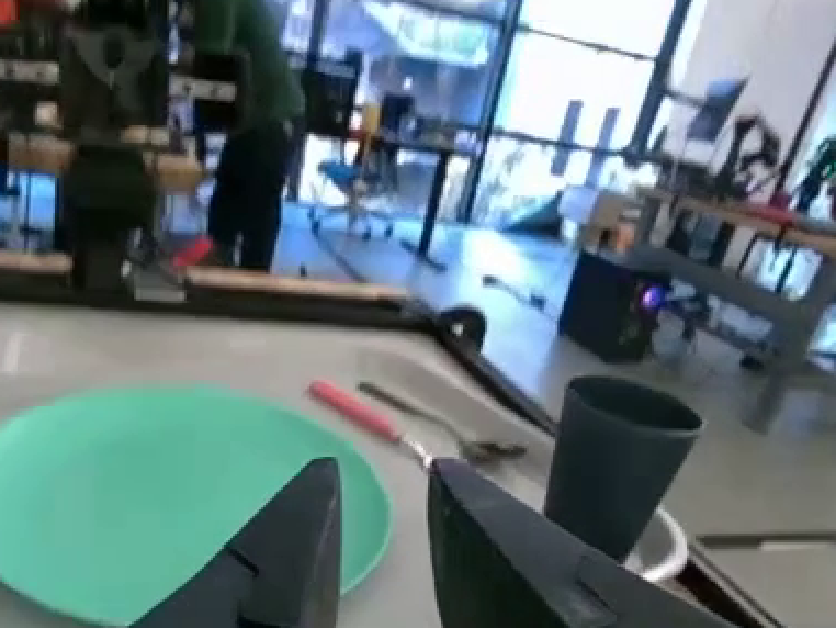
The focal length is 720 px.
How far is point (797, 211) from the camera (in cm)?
337.1
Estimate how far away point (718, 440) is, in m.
2.838
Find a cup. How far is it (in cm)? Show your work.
Location: (617, 462)
Endpoints: (557, 427), (665, 490)
Size in pixels = √((665 - 557)² + (490 - 427)²) = 125 px
True size ≈ 6.8 cm
Depth = focal length · true size / size in pixels = 720 · 6.8 / 125 = 39.2 cm
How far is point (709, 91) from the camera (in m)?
4.444
